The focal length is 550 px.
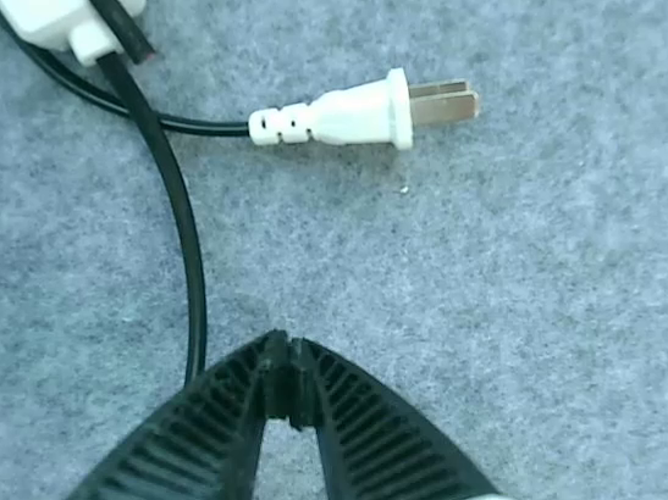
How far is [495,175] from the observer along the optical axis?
15.1 centimetres

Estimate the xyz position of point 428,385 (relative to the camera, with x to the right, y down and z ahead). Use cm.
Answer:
(2.7, 3.9, 15.9)

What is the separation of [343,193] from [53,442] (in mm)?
109

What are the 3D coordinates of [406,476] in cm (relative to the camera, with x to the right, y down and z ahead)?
(1.1, 3.5, 8.6)

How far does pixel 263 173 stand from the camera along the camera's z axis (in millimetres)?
150

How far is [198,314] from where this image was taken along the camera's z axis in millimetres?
141

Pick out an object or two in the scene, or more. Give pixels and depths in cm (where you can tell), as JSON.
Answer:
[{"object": "loose white plug", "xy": [353, 115], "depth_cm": 13.0}, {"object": "black cord", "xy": [182, 237]}]

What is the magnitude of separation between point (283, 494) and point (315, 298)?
59 millimetres

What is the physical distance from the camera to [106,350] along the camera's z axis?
155 millimetres

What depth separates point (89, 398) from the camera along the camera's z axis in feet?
0.51

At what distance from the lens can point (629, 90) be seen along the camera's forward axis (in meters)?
0.15

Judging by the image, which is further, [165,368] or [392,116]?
[165,368]

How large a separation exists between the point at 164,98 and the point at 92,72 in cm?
2.0

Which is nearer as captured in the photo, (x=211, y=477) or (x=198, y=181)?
(x=211, y=477)

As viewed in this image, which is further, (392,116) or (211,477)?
(392,116)

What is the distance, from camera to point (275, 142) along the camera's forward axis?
0.14 metres

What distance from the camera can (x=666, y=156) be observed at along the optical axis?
0.15m

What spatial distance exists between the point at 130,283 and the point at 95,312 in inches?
0.50
